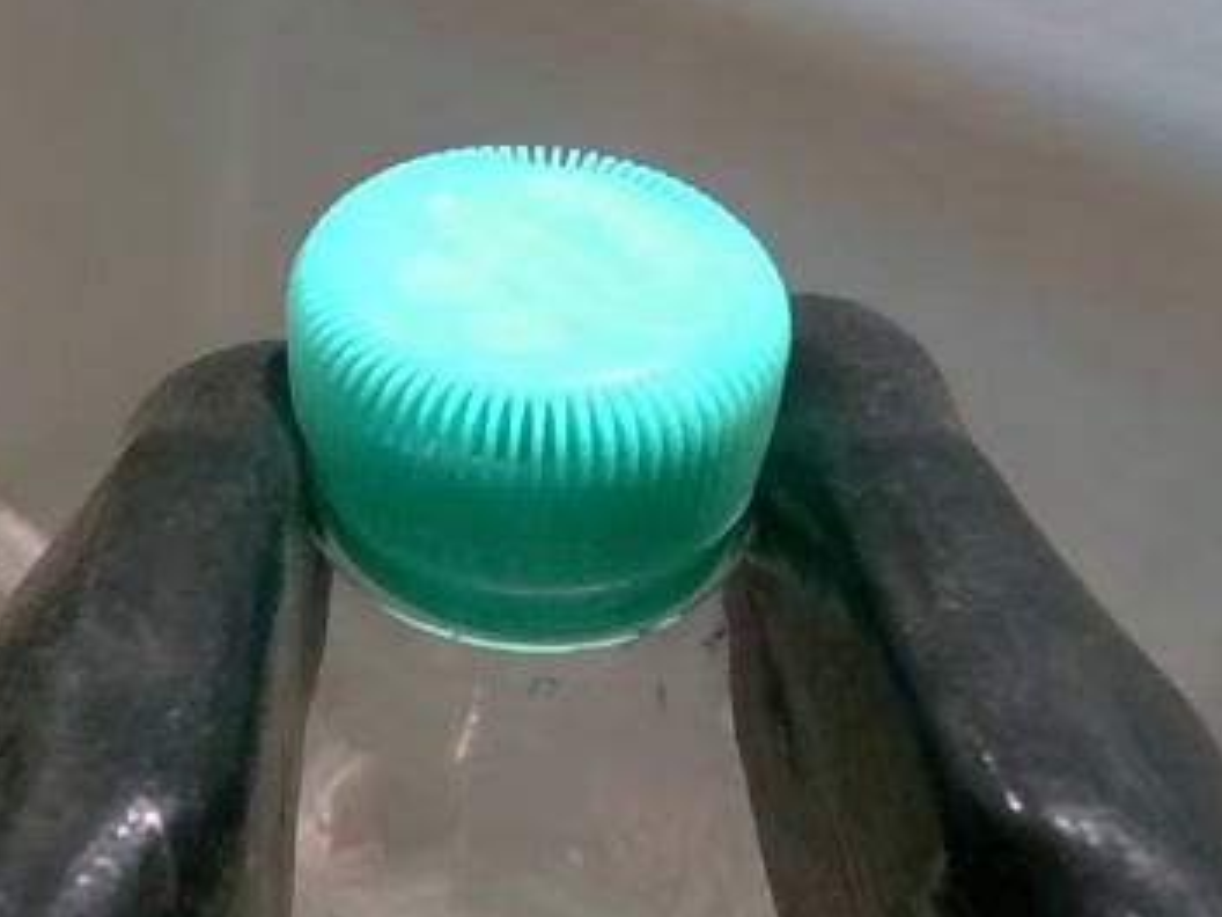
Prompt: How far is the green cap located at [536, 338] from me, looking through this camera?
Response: Approx. 7.7 centimetres.

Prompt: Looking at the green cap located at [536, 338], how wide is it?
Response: Approx. 2.7 centimetres.

